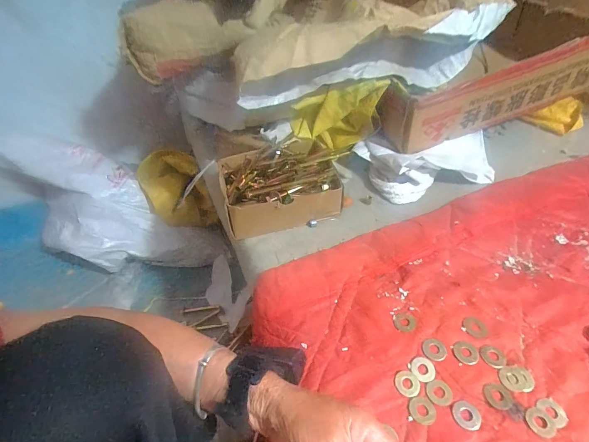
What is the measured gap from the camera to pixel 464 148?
0.57 meters

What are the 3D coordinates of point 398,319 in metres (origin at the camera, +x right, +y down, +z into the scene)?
(0.123, 0.116, 0.372)

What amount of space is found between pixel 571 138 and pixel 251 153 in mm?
647

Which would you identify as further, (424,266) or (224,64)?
(224,64)

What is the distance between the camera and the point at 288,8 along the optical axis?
0.59 metres

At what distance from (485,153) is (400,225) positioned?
256mm

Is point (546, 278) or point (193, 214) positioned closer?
point (546, 278)

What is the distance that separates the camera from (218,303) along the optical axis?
908 millimetres

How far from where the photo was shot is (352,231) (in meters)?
0.51

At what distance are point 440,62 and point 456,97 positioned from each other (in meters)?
0.13

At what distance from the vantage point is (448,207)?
1.632ft

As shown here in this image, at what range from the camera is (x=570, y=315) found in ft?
1.18

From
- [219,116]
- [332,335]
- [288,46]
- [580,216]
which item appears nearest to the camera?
[332,335]

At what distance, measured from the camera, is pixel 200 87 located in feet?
2.03

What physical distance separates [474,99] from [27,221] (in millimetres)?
1306

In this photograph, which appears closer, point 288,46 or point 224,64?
point 288,46

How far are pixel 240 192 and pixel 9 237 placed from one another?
3.338 ft

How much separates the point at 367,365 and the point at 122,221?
816 millimetres

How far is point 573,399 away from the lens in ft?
1.00

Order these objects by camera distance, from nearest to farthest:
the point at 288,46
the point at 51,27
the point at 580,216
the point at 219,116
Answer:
1. the point at 288,46
2. the point at 580,216
3. the point at 219,116
4. the point at 51,27

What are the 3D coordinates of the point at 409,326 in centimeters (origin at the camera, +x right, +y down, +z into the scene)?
(13.4, 12.2, 36.6)

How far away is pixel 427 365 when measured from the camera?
13.15 inches

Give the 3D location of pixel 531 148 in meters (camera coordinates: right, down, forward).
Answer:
(0.465, -0.143, 0.621)
